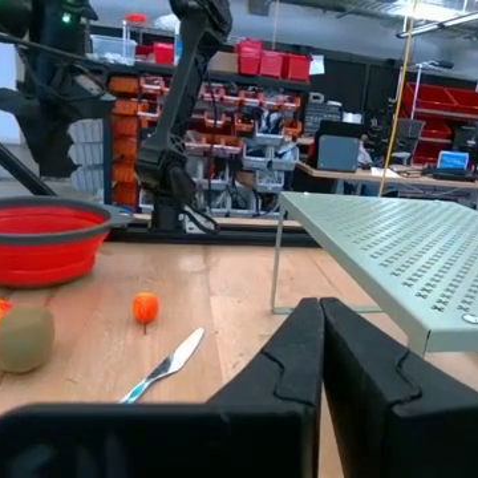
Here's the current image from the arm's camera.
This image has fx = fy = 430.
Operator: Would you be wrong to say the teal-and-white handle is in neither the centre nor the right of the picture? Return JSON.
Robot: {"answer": "no"}
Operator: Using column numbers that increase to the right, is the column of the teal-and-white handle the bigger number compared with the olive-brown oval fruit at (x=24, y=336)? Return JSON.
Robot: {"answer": "yes"}
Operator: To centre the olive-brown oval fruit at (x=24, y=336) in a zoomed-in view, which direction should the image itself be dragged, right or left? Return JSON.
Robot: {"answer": "right"}
